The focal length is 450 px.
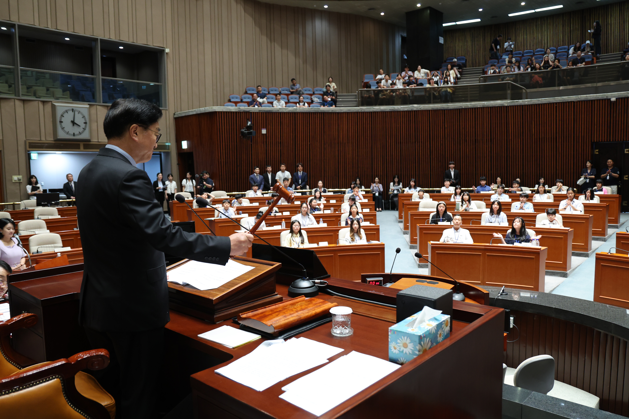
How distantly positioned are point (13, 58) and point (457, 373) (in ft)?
47.9

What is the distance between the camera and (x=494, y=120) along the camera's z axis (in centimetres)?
1460

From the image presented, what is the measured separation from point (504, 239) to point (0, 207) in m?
12.2

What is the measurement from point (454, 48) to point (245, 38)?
424 inches

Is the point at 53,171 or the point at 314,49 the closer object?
the point at 53,171

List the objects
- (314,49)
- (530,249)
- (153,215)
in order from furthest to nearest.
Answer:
(314,49), (530,249), (153,215)

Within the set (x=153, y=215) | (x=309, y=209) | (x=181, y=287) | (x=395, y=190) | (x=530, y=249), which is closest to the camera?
(x=153, y=215)

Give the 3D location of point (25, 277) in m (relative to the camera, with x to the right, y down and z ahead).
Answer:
(-1.47, 0.34, 2.29)

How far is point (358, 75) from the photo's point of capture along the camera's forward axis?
19.3 meters

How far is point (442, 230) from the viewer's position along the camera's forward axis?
7.68 m

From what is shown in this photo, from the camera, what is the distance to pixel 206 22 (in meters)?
15.6

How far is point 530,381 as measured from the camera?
2.44 metres

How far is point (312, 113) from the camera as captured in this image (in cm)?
1544

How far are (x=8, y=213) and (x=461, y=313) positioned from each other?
9.54 metres

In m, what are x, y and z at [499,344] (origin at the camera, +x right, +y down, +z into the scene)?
(0.69, 0.50, 1.68)

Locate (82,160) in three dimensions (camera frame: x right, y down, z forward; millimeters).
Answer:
(-7349, -1542, 14273)

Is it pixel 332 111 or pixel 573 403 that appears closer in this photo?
pixel 573 403

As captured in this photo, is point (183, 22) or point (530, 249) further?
point (183, 22)

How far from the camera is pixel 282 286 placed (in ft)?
7.39

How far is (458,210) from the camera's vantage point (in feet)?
32.4

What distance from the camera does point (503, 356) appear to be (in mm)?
2045

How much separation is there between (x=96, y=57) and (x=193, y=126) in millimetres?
3389

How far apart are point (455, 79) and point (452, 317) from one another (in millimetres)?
16655
